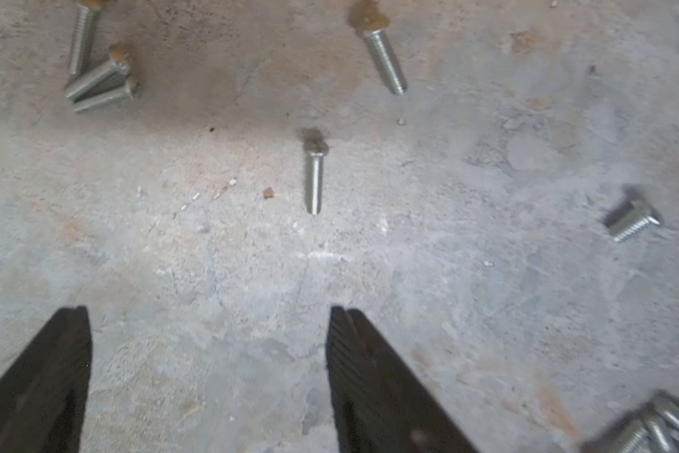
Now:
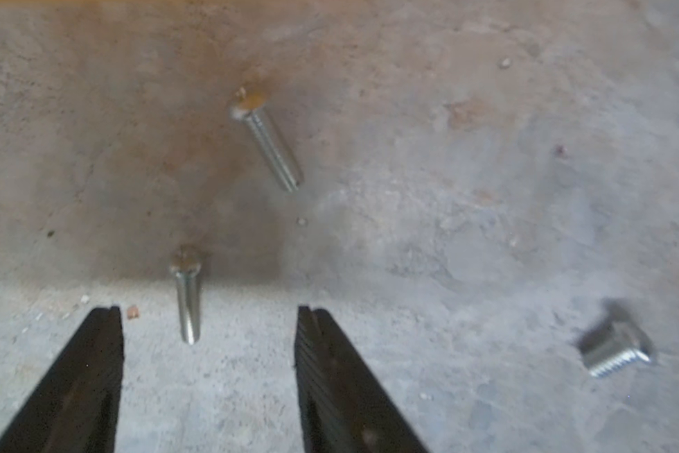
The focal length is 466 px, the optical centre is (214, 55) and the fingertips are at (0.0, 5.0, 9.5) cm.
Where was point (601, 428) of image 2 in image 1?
[621, 290]
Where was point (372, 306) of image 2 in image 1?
[450, 189]
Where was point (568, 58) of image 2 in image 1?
[598, 1]
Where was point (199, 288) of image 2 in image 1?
[321, 174]
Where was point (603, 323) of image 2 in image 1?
[623, 204]
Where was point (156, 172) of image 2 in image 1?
[296, 82]
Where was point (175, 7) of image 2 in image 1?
out of view
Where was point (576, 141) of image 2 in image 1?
[604, 62]
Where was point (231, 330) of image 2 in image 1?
[342, 208]
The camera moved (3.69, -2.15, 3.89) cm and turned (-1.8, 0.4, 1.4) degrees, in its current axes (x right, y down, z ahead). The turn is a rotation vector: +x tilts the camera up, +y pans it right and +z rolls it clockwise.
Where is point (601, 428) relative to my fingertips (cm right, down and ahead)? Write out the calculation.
Match in image 1: (621, 290)
Lens distortion: small
Without the rotation = (621, 290) rotated by (1.8, -0.4, -1.4) degrees = (615, 261)
Parallax in y = 261 - 428 = -167 px
Pixels from centre = 261 - 55 = 206 px
Depth = (focal length * move down - pixels from centre * move ahead) / parallax = (466 * (-2.15) - 206 * 3.89) / (-167) = (-1001.9 - 801.34) / (-167) = -1803.24 / (-167) = 10.8 cm
Right of the camera: about 9.1 cm
Down from the camera: about 8.1 cm
From the fingertips = (right, down, depth) - fingertips = (9.1, 8.1, 10.8) - (0.0, 5.0, 9.5) = (9.1, 3.1, 1.3) cm
Between the fingers? no
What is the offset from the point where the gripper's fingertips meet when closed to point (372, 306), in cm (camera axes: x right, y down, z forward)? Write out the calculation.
Match in image 1: (450, 189)
Lens distortion: small
Without the rotation = (450, 189) rotated by (1.8, -0.4, -1.4) degrees = (447, 167)
Parallax in y = 167 - 306 = -139 px
Pixels from centre = 167 - 55 = 112 px
Depth = (focal length * move down - pixels from centre * move ahead) / parallax = (466 * (-2.15) - 112 * 3.89) / (-139) = (-1001.9 - 435.68) / (-139) = -1437.58 / (-139) = 10.3 cm
Right of the camera: about 3.5 cm
Down from the camera: about 5.2 cm
From the fingertips = (right, down, depth) - fingertips = (3.5, 5.2, 10.3) - (0.0, 5.0, 9.5) = (3.5, 0.2, 0.8) cm
Between the fingers? maybe
